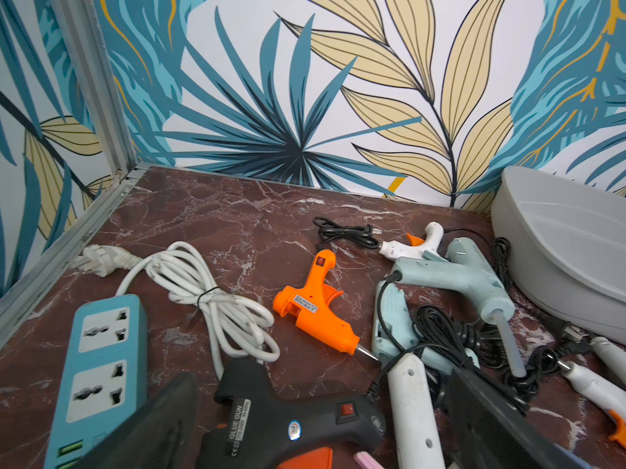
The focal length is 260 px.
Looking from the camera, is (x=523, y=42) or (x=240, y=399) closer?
(x=240, y=399)

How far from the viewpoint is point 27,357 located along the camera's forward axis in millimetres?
240

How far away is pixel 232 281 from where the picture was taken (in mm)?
330

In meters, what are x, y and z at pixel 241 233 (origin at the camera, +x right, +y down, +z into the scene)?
(-0.104, -0.001, 0.392)

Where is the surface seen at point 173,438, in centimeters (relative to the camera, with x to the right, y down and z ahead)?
(-4.3, 6.0, 8.4)

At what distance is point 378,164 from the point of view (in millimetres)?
521

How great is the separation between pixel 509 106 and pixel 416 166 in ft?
0.590

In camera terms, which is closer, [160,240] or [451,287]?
[451,287]

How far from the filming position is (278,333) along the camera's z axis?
0.291 meters

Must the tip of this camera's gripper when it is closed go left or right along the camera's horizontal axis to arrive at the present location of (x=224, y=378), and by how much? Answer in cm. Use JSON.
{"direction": "left", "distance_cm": 7.8}

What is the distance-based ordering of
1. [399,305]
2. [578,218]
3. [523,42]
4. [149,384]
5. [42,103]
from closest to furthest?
[149,384], [399,305], [42,103], [523,42], [578,218]

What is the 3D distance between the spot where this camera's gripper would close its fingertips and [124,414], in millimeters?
189

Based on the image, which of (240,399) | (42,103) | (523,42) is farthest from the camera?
(523,42)

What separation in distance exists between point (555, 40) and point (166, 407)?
629 millimetres

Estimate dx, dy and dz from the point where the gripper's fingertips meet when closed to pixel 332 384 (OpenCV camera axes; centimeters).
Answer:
(1.6, 9.1, 16.8)

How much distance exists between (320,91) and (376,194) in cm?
22.7

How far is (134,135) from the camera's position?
47.9 cm

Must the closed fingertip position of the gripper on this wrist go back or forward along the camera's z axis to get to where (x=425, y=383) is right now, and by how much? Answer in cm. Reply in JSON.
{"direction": "forward", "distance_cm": 14.1}

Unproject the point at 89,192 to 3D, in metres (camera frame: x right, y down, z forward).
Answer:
(-0.367, -0.065, 0.446)

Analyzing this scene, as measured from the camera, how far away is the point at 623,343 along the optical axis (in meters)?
0.348

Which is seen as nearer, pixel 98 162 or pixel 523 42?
pixel 523 42

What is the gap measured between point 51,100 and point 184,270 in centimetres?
29.1

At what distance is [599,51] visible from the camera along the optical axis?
40.8 cm

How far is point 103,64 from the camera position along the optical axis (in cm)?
40.1

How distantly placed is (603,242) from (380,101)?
56.1 cm

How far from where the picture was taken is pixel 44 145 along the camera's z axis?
1.166 ft

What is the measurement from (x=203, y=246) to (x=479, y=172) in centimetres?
54.7
